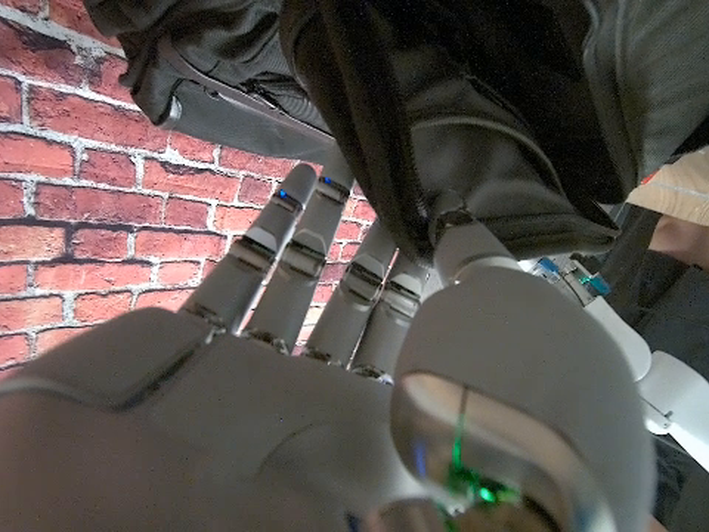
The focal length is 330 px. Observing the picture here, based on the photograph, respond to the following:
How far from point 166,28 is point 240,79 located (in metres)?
0.050

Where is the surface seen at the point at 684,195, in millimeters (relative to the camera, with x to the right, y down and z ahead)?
(568, -111, 559)

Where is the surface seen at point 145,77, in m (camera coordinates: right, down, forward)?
(-0.161, -0.134, 0.261)

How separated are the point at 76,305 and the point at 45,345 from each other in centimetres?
9.1

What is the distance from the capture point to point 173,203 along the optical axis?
69.5 centimetres

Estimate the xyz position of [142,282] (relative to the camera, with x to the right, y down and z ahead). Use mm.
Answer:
(-459, 35, 720)

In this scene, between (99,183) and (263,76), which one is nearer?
(263,76)

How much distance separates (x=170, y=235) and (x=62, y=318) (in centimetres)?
24.3

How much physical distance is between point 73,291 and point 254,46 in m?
0.680

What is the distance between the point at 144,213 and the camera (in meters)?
0.667

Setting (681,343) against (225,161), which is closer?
(225,161)

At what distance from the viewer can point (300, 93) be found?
23.2 cm

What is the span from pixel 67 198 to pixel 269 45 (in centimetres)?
59.1

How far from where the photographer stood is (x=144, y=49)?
0.248 metres

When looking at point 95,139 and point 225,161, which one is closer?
point 95,139

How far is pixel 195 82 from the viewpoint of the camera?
10.21 inches

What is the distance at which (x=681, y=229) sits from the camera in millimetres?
977

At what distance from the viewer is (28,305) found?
23.77 inches

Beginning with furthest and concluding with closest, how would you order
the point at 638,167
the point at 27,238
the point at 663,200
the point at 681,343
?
the point at 681,343 → the point at 663,200 → the point at 27,238 → the point at 638,167

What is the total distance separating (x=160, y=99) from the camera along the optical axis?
0.893ft

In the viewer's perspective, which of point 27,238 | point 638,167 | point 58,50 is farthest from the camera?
point 27,238

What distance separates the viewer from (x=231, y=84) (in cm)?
24.8

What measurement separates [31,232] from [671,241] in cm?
156.7
